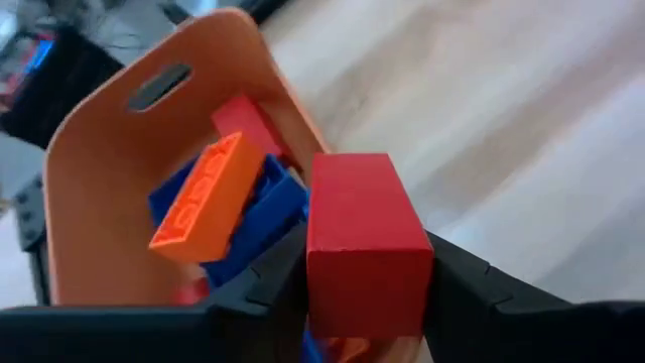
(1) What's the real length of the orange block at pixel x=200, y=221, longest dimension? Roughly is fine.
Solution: Around 7 cm long.
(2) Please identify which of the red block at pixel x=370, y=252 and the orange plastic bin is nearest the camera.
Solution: It looks like the red block is nearer.
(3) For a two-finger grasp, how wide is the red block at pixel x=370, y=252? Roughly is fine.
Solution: Maybe 3 cm.
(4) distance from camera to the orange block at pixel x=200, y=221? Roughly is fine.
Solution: The orange block at pixel x=200, y=221 sits about 15 cm away.
